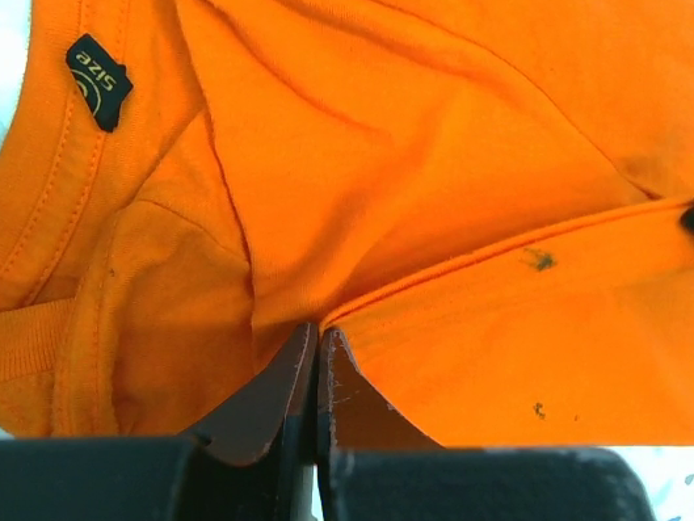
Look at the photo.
Operator: Which would the camera see as farther away: the surface at <117, 393> or the surface at <547, 421>?
Robot: the surface at <547, 421>
Operator: Give me the range from the camera to the surface at <4, 273>. (Unit: cm)
Robot: 13 cm
Operator: How far does the camera sit from the surface at <395, 62> in cm?
Robot: 16 cm
Operator: distance from camera to the surface at <518, 155> in cm?
Robot: 18 cm
